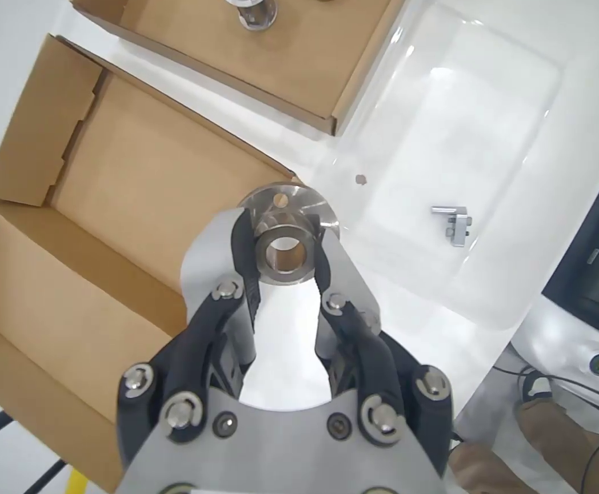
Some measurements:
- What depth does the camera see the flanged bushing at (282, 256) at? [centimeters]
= 14.3
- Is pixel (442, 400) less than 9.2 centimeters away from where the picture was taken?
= Yes
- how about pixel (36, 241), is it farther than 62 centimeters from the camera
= No
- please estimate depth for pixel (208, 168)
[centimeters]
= 30.9
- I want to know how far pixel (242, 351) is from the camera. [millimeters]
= 100
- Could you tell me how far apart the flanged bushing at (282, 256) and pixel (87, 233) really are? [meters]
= 0.314
